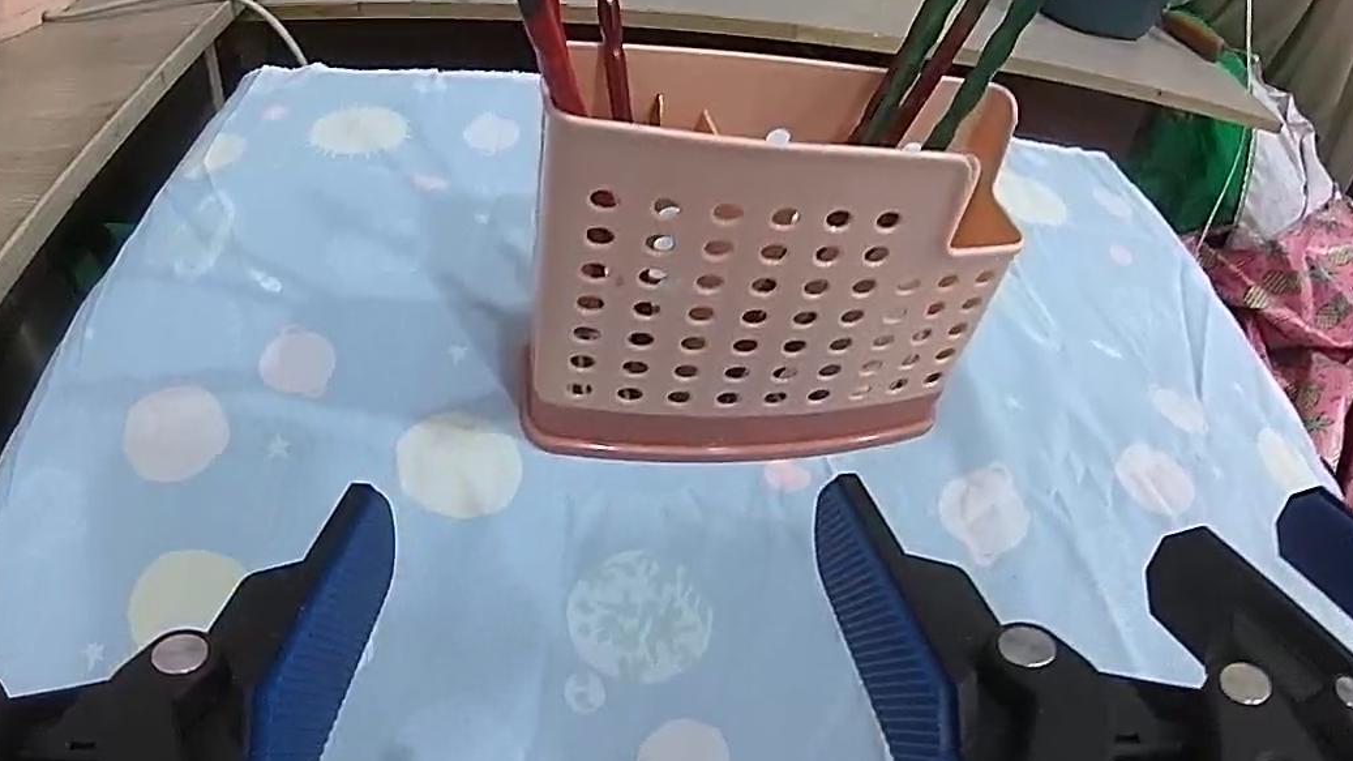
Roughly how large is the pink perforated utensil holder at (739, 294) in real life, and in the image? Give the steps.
Physical span ≈ 16.0 cm
Opposite edges: (761, 459), (791, 59)
Span in pixels = √((791 - 761)² + (459 - 59)²) = 401 px
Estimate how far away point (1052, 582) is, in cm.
27.4
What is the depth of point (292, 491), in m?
0.285
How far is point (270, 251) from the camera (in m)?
0.383
